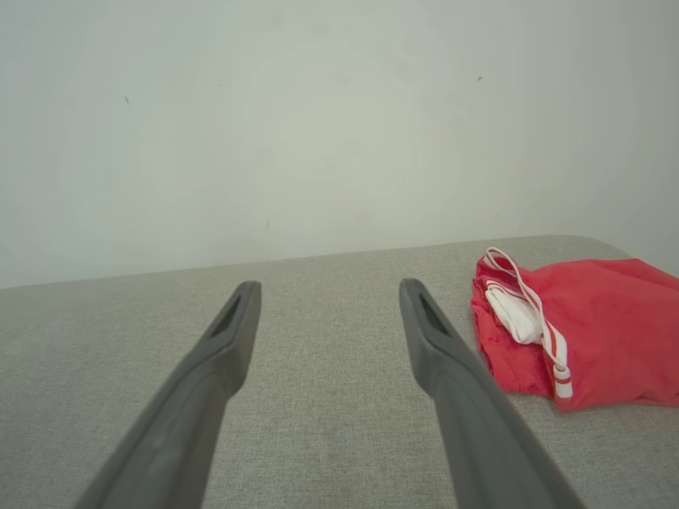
The camera's distance to point (240, 97) is greater than its distance to point (538, 300) by three hundred twenty-six millimetres.
The camera's distance to point (27, 249) is greater than its distance to point (60, 46) by one hundred forty-six millimetres.
The camera's distance to point (448, 279) is greater than its distance to point (231, 329) by two hundred ninety-three millimetres.
